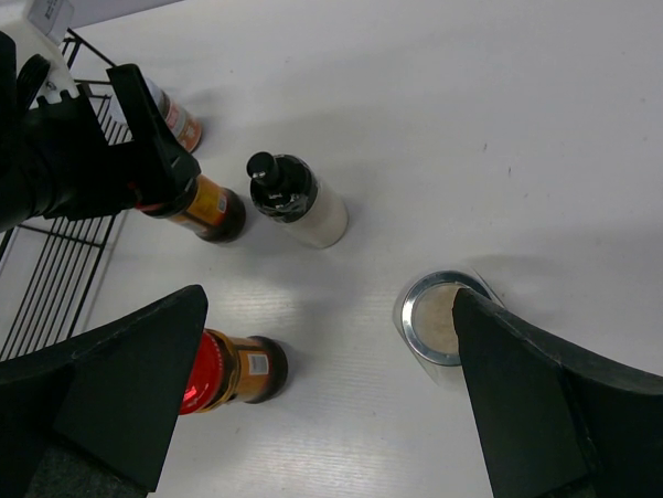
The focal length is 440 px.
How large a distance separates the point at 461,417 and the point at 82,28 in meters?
0.807

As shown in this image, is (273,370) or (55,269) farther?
(55,269)

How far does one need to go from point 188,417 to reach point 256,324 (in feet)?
0.408

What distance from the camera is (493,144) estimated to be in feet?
1.419

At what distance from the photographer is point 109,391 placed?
93 mm

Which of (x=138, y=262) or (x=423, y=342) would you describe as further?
(x=138, y=262)

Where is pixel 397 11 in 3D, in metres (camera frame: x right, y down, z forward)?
(0.079, -0.284, 0.511)

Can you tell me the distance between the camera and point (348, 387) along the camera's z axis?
0.422 m

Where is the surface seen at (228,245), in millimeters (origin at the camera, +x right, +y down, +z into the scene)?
(-119, -4, 508)

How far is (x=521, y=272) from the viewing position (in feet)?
1.294

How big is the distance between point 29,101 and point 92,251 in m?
0.327

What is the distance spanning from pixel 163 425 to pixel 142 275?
0.460 metres

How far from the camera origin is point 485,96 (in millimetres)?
448

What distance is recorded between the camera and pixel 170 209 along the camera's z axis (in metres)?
0.403

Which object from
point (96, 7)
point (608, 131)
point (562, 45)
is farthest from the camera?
point (96, 7)

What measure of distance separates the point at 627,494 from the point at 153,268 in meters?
0.542

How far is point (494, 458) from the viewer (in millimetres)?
108

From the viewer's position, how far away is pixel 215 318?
490 millimetres

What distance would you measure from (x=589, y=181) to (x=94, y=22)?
76.4cm

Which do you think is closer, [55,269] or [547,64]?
[547,64]

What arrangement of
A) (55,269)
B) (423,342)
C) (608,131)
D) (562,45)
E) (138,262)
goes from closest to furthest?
1. (423,342)
2. (608,131)
3. (562,45)
4. (138,262)
5. (55,269)

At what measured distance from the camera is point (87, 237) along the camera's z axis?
585 millimetres

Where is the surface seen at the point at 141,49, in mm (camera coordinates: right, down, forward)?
(-285, -300, 651)
